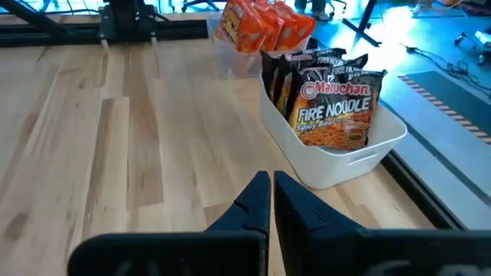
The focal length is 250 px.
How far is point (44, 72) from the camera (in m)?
0.472
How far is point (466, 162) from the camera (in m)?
1.614
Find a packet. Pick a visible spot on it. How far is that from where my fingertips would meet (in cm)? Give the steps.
Where the fingertips would meet: at (274, 180), depth ≈ 10.9 cm
Packet: at (336, 90), depth ≈ 34.0 cm
Forward = object depth - fingertip depth = 34.0 - 10.9 = 23.1 cm
Right of the fingertips ≈ 10.7 cm
Down from the fingertips ≈ -8.3 cm
Distance = √(forward² + right² + down²) = √(23.1² + 10.7² + (-8.3)²) = 26.8 cm
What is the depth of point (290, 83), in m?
0.343
